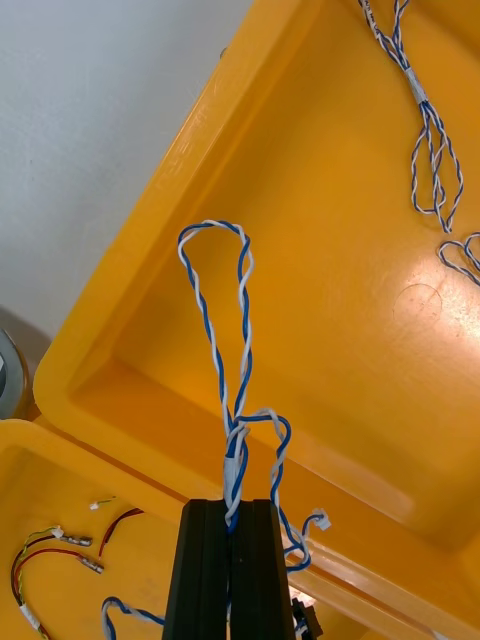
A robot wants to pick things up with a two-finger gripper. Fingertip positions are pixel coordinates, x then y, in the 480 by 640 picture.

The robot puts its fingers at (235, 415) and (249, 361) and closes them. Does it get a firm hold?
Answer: Yes

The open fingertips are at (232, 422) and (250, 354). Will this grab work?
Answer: Yes

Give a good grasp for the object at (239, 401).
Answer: [[222, 366], [262, 376]]

